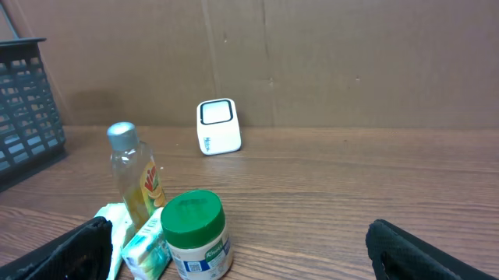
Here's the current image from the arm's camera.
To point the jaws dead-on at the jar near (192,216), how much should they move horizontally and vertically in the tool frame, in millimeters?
Move the gripper 57 mm left and 110 mm down.
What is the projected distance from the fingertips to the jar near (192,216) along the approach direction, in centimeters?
Roughly 13.2 cm.
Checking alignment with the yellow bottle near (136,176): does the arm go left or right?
It's left for the yellow bottle near (136,176).
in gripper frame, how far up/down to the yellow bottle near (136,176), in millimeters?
Go 98 mm down.
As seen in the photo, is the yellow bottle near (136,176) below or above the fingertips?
The yellow bottle near (136,176) appears above the fingertips in the photo.
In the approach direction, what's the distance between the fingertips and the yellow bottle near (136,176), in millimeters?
188 mm ahead.
